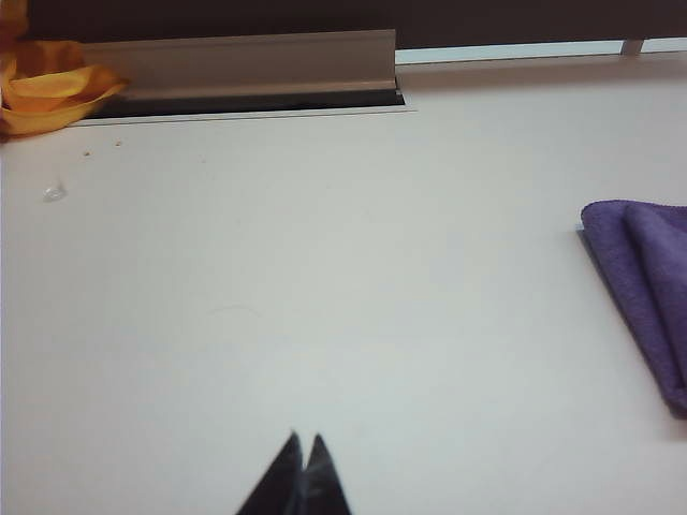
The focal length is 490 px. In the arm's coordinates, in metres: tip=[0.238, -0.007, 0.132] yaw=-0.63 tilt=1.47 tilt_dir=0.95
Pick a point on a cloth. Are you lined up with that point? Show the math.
Cloth: at (644, 291)
Where the gripper would land if lowered straight down: below the picture
Gap right in the picture ≈ 0.162 m
Gap up in the picture ≈ 0.158 m
Picture right, in the arm's axes = (cos(yaw), sin(yaw)) = (cos(-0.63), sin(-0.63)) = (0.808, -0.589)
Picture up, in the arm's axes = (-sin(yaw), cos(yaw)) = (0.589, 0.808)
Move = gap right * picture right + gap up * picture up = 0.162 * (0.808, -0.589) + 0.158 * (0.589, 0.808) = (0.224, 0.032) m
Target = tip + move = (0.238, -0.007) + (0.224, 0.032) = (0.462, 0.025) m
Length of the move = sqrt(0.224^2 + 0.032^2) = 0.226 m
Lined up (within 0.02 m)? 0.226 >= 0.02, so no
